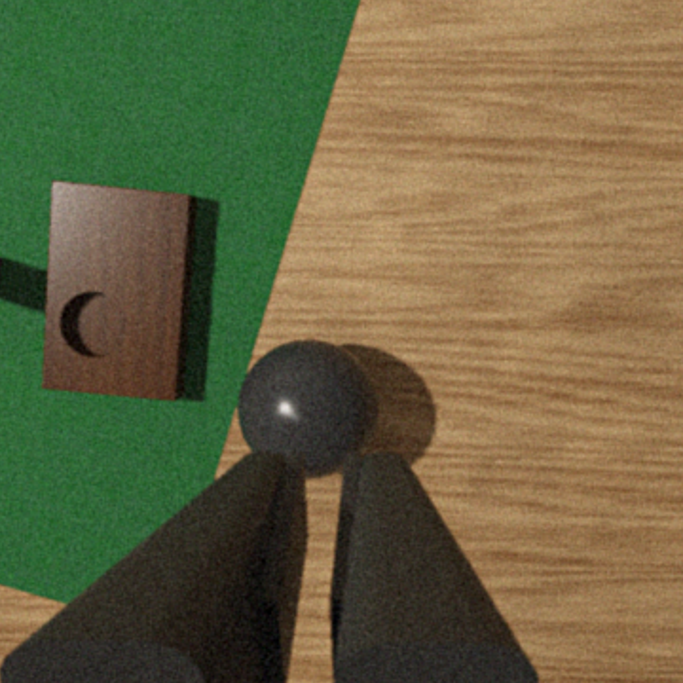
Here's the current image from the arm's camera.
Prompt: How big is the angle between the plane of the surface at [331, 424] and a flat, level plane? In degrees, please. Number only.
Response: 22

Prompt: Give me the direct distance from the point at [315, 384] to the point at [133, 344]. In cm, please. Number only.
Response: 8.5

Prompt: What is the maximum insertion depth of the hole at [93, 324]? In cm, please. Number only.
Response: 0.9

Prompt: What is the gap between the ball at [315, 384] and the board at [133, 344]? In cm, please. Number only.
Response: 2.9

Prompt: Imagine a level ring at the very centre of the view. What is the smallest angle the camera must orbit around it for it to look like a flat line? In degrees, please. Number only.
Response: 83

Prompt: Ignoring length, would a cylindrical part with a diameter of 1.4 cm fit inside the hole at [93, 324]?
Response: yes

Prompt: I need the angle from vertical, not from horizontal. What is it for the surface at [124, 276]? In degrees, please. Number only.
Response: 90

